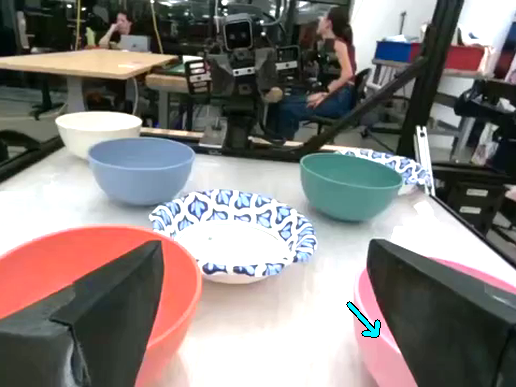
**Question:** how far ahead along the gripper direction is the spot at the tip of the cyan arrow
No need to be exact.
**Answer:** 3 inches

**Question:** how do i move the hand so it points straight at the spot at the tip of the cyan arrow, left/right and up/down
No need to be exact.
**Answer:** right by 3 inches / down by 4 inches

